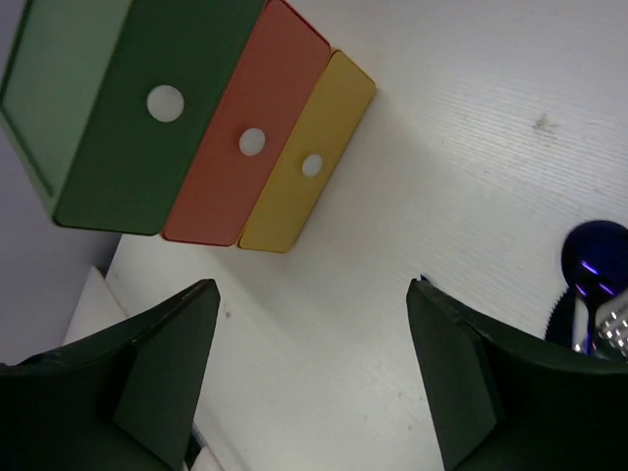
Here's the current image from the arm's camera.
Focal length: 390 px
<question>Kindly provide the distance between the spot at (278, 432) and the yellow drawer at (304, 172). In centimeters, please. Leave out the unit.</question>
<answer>25.5</answer>
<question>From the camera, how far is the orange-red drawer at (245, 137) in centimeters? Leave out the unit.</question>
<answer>29.2</answer>
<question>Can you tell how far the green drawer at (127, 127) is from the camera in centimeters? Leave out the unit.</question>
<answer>23.2</answer>
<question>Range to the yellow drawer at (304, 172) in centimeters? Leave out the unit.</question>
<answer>35.1</answer>
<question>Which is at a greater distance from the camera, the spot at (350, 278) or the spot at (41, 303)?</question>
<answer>spot at (41, 303)</answer>
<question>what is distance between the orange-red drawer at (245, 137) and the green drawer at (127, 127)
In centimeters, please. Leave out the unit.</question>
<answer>8.7</answer>
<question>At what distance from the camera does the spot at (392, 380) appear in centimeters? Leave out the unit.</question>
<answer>31.5</answer>
